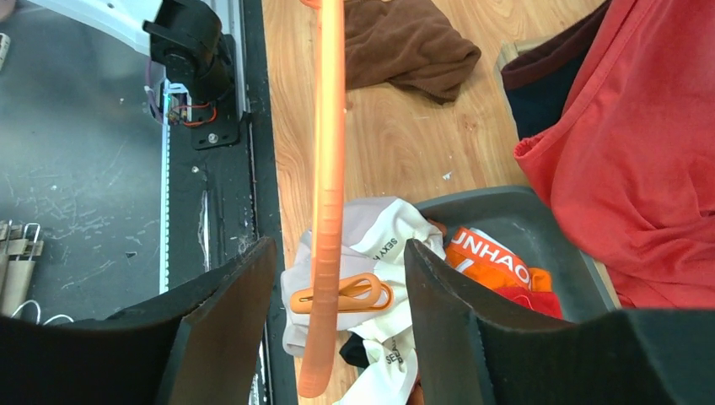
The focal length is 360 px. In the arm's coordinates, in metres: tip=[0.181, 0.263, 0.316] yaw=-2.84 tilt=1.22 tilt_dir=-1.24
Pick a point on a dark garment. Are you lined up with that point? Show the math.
Dark garment: pixel (540, 73)
Going straight down, the gripper lands at: (339, 247)
Error right in the picture: about 0.149 m
Error up in the picture: about 0.164 m
Picture right, in the arm's axes = (cos(yaw), sin(yaw)) = (cos(-2.84), sin(-2.84)) = (-0.955, -0.297)
Picture up, in the arm's axes = (-sin(yaw), cos(yaw)) = (0.297, -0.955)
Move = error right * picture right + error up * picture up = 0.149 * (-0.955, -0.297) + 0.164 * (0.297, -0.955) = (-0.094, -0.201) m
Target = tip + move = (0.181, 0.263) + (-0.094, -0.201) = (0.087, 0.062) m
Length of the move = sqrt((-0.094)^2 + (-0.201)^2) = 0.222 m
Lined up (within 0.02 m)? 0.222 >= 0.02, so no
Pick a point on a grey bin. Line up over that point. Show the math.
Grey bin: pixel (502, 210)
Going straight down, the gripper lands at: (339, 247)
Error right in the picture: about 0.161 m
Error up in the picture: about 0.103 m
Picture right, in the arm's axes = (cos(yaw), sin(yaw)) = (cos(-2.84), sin(-2.84)) = (-0.955, -0.297)
Picture up, in the arm's axes = (-sin(yaw), cos(yaw)) = (0.297, -0.955)
Move = error right * picture right + error up * picture up = 0.161 * (-0.955, -0.297) + 0.103 * (0.297, -0.955) = (-0.123, -0.146) m
Target = tip + move = (0.181, 0.263) + (-0.123, -0.146) = (0.058, 0.117) m
Length of the move = sqrt((-0.123)^2 + (-0.146)^2) = 0.191 m
Lined up to begin with (within 0.02 m)? 0.191 >= 0.02, so no
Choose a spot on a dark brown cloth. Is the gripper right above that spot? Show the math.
Dark brown cloth: pixel (408, 51)
Going straight down, the gripper lands at: (339, 247)
Error right in the picture: about 0.060 m
Error up in the picture: about 0.324 m
Picture right, in the arm's axes = (cos(yaw), sin(yaw)) = (cos(-2.84), sin(-2.84)) = (-0.955, -0.297)
Picture up, in the arm's axes = (-sin(yaw), cos(yaw)) = (0.297, -0.955)
Move = error right * picture right + error up * picture up = 0.060 * (-0.955, -0.297) + 0.324 * (0.297, -0.955) = (0.039, -0.327) m
Target = tip + move = (0.181, 0.263) + (0.039, -0.327) = (0.220, -0.064) m
Length of the move = sqrt(0.039^2 + (-0.327)^2) = 0.329 m
Lined up (within 0.02 m)? 0.329 >= 0.02, so no
